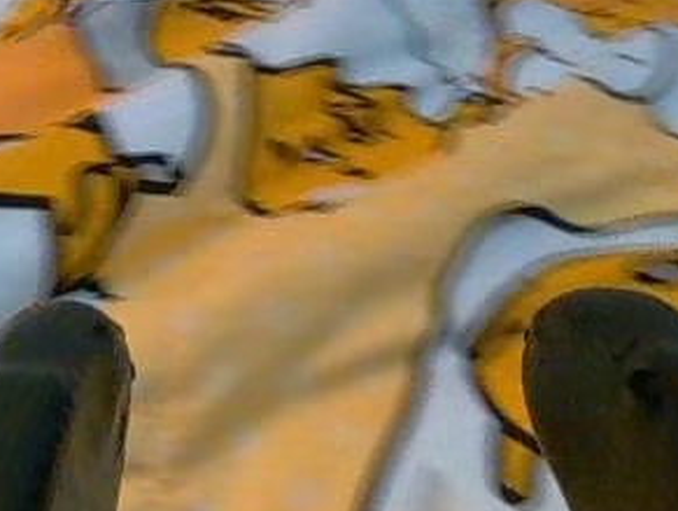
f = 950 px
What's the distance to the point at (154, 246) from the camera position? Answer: 14.3 in
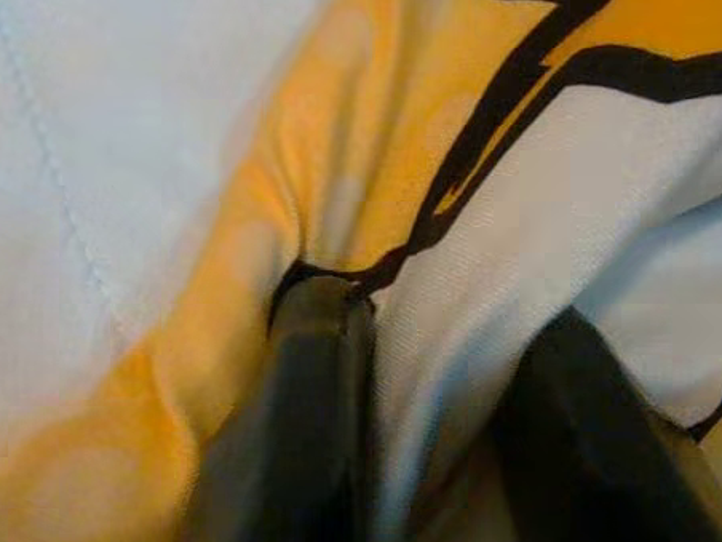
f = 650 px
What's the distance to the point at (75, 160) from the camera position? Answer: 4.2 in
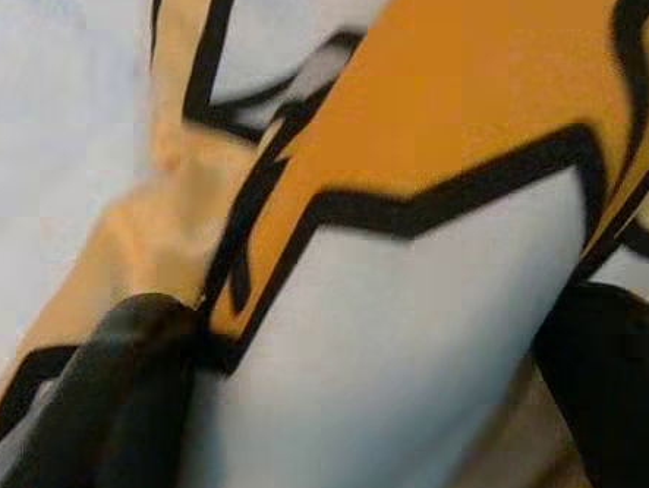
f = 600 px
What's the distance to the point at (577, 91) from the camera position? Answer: 3.0 in
